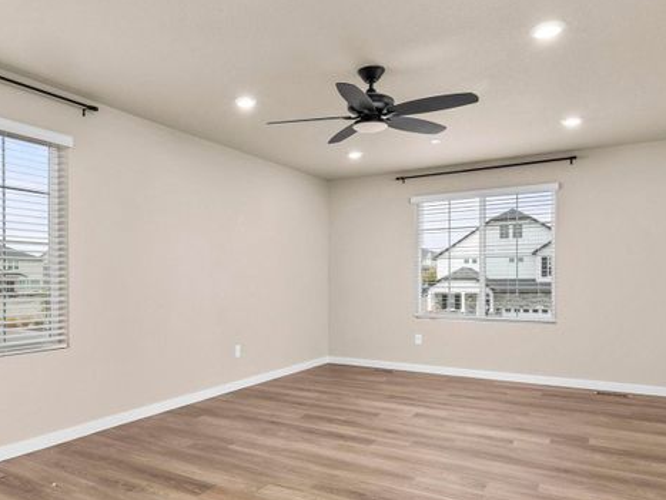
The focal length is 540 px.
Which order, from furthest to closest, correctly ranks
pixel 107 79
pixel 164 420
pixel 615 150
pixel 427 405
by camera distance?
pixel 615 150
pixel 427 405
pixel 164 420
pixel 107 79

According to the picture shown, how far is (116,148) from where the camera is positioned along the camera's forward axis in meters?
4.21

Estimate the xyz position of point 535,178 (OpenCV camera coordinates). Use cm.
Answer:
(218, -77, 649)

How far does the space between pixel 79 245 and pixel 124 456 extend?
1576 millimetres

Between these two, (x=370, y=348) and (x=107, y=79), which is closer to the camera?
(x=107, y=79)

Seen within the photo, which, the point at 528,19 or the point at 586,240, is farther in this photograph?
the point at 586,240

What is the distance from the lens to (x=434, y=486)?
10.2ft

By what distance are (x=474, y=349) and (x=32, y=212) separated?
16.6ft

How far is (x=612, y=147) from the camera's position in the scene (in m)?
6.19

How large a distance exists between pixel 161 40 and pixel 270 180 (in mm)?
3242

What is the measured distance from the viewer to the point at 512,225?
6.61 metres

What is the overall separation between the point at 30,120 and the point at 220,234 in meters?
2.23

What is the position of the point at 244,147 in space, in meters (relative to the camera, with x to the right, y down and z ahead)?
(-0.94, -1.06, 5.61)

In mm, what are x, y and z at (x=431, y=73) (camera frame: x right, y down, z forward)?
(618, -1157, 3798)

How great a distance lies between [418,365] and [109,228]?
432cm

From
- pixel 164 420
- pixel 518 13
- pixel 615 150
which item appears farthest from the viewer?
pixel 615 150

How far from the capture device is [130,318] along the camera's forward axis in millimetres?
4255

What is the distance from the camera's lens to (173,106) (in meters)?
4.21

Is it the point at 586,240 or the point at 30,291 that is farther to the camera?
the point at 586,240

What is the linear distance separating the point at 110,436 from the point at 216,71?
2.74 meters

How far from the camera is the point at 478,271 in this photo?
22.2 ft

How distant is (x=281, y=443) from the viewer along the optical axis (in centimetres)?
378

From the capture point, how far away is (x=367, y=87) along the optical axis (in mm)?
3815
